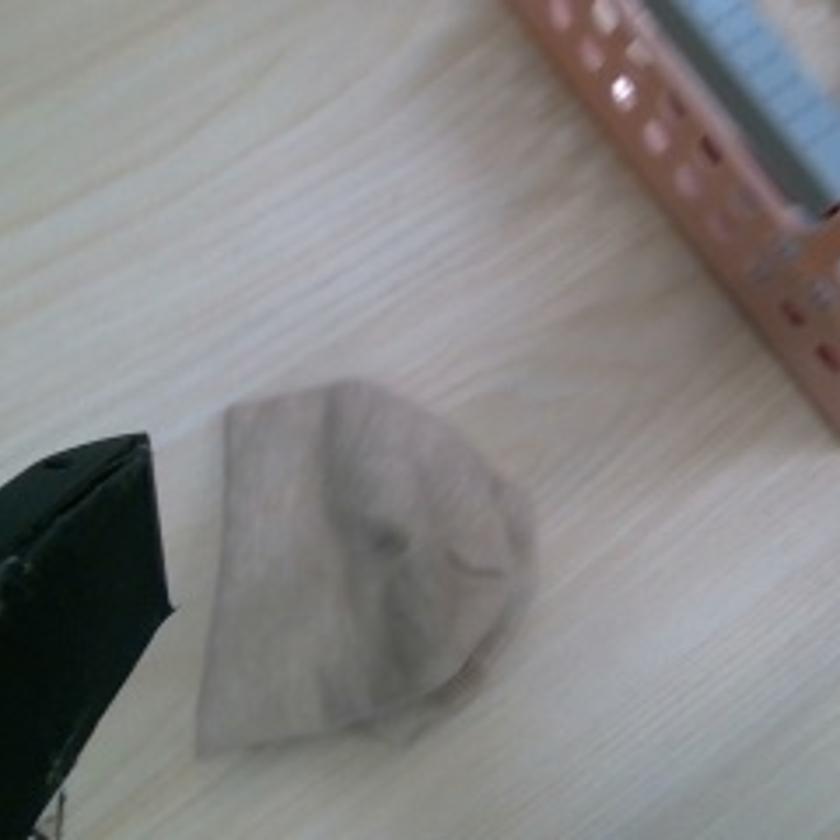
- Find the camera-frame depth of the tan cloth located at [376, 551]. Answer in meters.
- 0.198 m
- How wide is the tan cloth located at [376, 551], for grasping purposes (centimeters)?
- 8.3 cm
